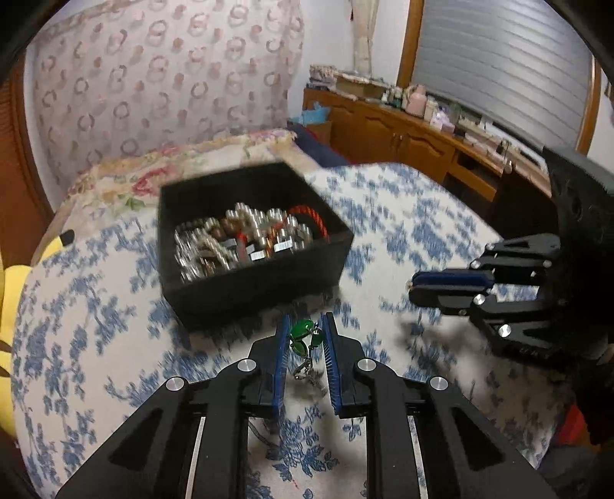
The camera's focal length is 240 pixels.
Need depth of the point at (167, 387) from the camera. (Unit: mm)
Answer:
61mm
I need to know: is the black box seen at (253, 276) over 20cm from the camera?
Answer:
No
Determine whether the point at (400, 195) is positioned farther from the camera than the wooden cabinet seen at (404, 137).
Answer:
No
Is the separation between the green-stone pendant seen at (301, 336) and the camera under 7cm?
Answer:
No
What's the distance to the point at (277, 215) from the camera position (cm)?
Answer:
21.3cm
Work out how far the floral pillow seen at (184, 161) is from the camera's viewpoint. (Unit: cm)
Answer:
94.5cm
